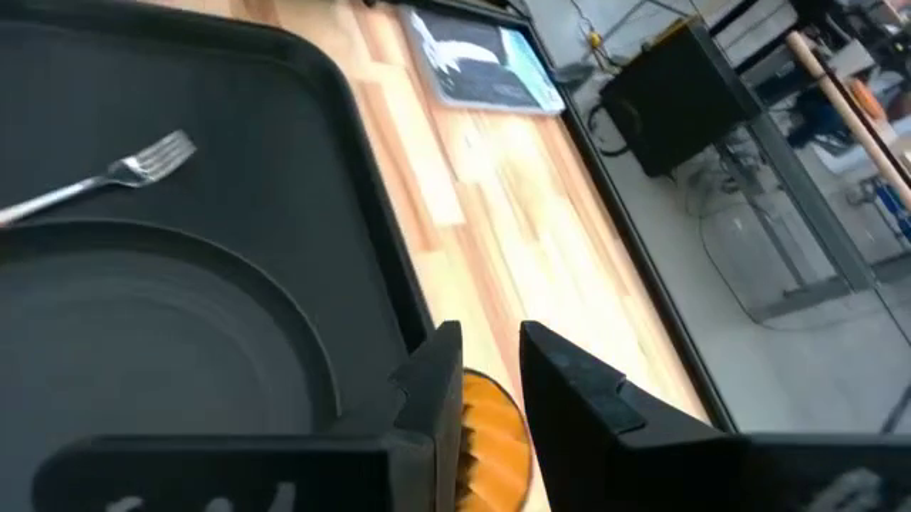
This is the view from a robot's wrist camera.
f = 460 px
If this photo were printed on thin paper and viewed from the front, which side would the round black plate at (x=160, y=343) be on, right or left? left
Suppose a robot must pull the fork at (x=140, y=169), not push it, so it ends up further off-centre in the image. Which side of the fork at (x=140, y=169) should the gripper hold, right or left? left
